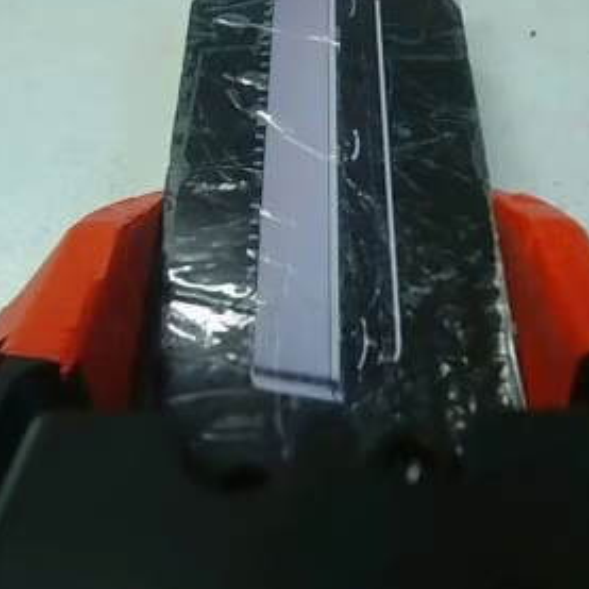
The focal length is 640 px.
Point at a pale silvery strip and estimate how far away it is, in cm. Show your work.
Position in the image: (305, 186)
Edge pixels: (262, 189), (336, 188)
Apparent size = sqrt((336 - 262)^2 + (189 - 188)^2) = 74 px
Actual size ≈ 1.4 cm
Distance from the camera = focal length * actual size / apparent size = 640 * 1.4 / 74 = 12.1 cm
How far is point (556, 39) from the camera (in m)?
0.173
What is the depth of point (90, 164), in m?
0.149
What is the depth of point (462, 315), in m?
0.104
